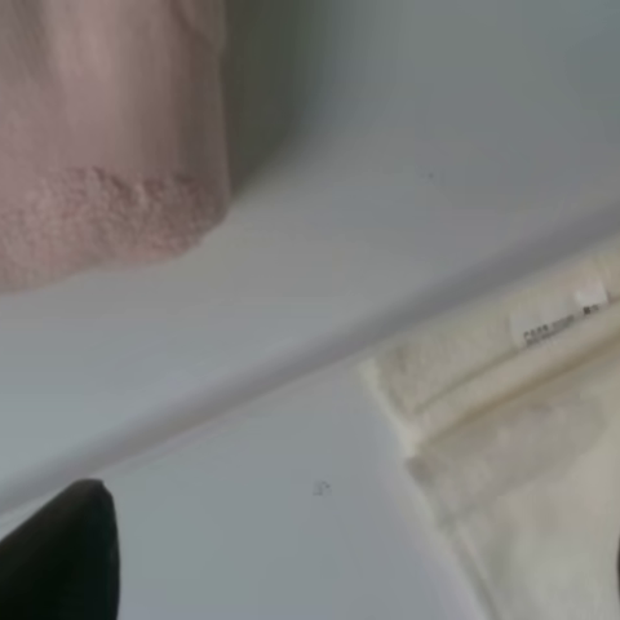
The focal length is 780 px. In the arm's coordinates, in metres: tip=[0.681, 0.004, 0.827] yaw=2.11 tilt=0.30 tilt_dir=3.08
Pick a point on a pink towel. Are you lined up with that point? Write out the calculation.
Pink towel: pixel (71, 141)
Where the gripper would land: (294, 374)
Gap right in the picture ≈ -0.047 m
Gap up in the picture ≈ 0.058 m
Picture right, in the arm's axes = (cos(yaw), sin(yaw)) = (cos(2.11), sin(2.11)) = (-0.513, 0.858)
Picture up, in the arm's axes = (-sin(yaw), cos(yaw)) = (-0.858, -0.513)
Move = gap right × picture right + gap up × picture up = -0.047 × (-0.513, 0.858) + 0.058 × (-0.858, -0.513) = (-0.026, -0.070) m
New position = tip + move = (0.681, 0.004) + (-0.026, -0.070) = (0.655, -0.066) m
Length of the move = √((-0.026)² + (-0.070)²) = 0.075 m
Lined up (within 0.02 m)? 0.075 ≥ 0.02, so no
